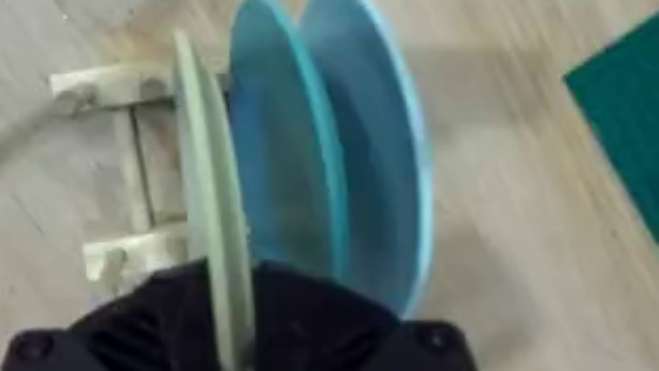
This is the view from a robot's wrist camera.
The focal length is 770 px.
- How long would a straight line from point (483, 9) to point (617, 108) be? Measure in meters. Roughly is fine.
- Best guess: 0.07 m.
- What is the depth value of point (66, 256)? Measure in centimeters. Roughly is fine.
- The depth is 31 cm.
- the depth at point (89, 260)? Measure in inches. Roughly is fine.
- Estimated at 12 in.
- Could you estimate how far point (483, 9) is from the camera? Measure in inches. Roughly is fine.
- Approximately 13 in.
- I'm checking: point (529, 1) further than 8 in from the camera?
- Yes
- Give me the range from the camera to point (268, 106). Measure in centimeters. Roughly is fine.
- It's roughly 24 cm from the lens.
